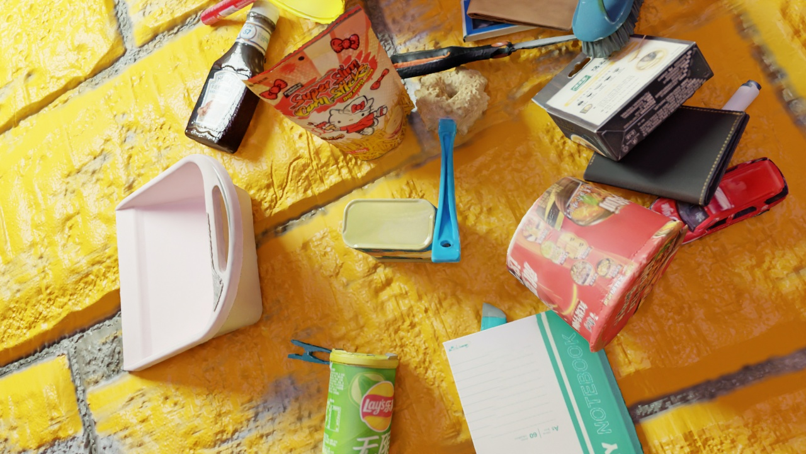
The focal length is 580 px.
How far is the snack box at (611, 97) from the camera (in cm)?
55.9
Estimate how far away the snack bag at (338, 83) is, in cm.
58.2
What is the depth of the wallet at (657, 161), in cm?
54.9
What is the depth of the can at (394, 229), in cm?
60.3
